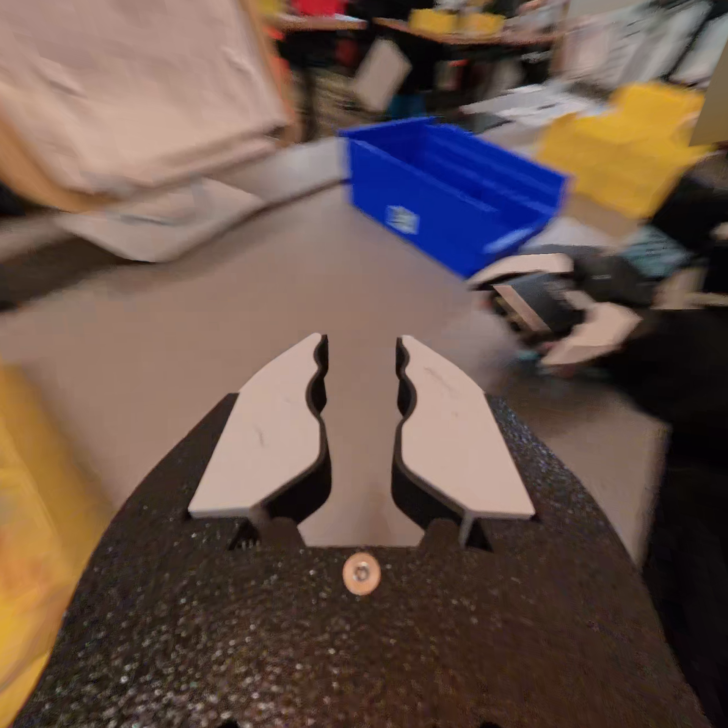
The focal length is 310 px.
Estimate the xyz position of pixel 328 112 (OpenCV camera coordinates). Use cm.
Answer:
(-37.1, -260.3, 316.5)

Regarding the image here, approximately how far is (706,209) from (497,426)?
26.3 centimetres

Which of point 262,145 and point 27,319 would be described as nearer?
point 27,319

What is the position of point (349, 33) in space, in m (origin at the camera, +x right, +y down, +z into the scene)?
(-0.184, -4.061, 3.753)

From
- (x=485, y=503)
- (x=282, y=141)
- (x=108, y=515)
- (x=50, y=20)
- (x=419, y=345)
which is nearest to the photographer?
(x=485, y=503)

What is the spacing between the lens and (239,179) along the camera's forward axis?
0.553 meters

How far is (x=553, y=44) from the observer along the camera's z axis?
3.279 metres

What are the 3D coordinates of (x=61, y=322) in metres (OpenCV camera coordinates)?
(-0.318, -0.044, 0.321)

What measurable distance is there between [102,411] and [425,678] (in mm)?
332

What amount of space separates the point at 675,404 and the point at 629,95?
1.386 m

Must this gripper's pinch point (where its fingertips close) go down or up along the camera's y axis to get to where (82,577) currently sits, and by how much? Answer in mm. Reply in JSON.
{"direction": "down", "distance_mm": 47}

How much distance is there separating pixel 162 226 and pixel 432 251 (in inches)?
15.39

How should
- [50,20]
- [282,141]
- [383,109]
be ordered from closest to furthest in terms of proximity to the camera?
[50,20] → [282,141] → [383,109]

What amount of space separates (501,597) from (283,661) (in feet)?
0.106

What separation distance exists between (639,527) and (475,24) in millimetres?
4025

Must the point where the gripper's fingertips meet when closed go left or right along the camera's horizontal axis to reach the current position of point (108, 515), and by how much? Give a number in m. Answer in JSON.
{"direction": "left", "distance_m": 0.185}

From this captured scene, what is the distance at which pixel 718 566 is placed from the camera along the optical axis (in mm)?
230

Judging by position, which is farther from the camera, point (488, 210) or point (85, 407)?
point (488, 210)

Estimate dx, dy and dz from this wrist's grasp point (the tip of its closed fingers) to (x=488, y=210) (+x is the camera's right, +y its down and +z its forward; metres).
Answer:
(0.144, -0.167, 0.210)

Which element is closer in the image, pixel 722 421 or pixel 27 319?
pixel 722 421

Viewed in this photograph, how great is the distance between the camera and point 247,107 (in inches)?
15.07

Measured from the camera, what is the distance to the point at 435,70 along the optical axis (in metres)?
2.857

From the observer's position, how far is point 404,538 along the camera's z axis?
0.232m

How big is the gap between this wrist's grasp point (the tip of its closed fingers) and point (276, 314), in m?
0.246

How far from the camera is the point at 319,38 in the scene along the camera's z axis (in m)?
1.718

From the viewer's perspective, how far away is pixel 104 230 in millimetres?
414

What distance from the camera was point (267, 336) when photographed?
13.33 inches
